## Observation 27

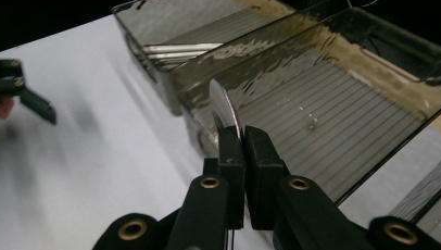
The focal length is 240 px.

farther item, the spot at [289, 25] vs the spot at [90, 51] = spot at [90, 51]
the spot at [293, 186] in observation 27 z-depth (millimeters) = 67
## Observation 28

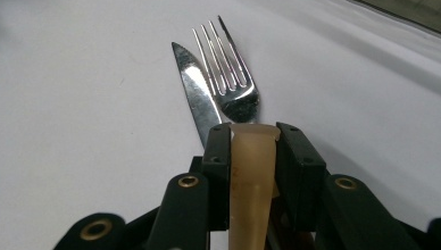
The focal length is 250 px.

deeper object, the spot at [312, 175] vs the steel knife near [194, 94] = steel knife near [194, 94]
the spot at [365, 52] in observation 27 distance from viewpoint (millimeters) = 315
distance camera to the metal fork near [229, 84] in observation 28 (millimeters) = 145
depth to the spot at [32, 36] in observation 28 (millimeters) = 220
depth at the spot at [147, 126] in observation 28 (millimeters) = 150
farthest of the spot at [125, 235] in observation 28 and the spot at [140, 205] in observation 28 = spot at [140, 205] in observation 28
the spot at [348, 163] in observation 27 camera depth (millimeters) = 255
